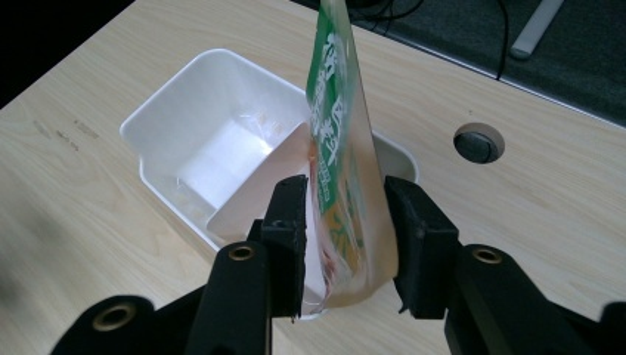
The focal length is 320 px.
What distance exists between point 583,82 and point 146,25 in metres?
1.345

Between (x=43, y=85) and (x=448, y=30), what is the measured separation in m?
1.331

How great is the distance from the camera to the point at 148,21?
0.482 metres

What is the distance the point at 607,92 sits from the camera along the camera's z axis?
1.072m

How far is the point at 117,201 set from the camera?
355 mm

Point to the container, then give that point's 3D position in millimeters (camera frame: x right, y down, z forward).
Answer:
(133,126), at (-158, -45, 282)

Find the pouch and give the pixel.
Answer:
(335,126)

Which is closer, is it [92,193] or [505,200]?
[505,200]

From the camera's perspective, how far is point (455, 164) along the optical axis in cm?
32.3

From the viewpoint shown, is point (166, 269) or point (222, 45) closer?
point (166, 269)

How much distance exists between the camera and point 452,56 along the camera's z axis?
1228 mm

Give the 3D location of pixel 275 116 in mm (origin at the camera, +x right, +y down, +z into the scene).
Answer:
(-41, -67, 351)

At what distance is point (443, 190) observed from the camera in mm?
313

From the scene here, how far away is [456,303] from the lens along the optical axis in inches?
2.76

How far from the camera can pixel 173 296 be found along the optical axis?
11.88 inches

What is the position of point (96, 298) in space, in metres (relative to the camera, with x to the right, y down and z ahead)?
(-0.211, 0.118, 0.311)

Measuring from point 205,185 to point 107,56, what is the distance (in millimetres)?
280

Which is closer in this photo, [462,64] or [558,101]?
[558,101]

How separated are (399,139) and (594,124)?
0.193m
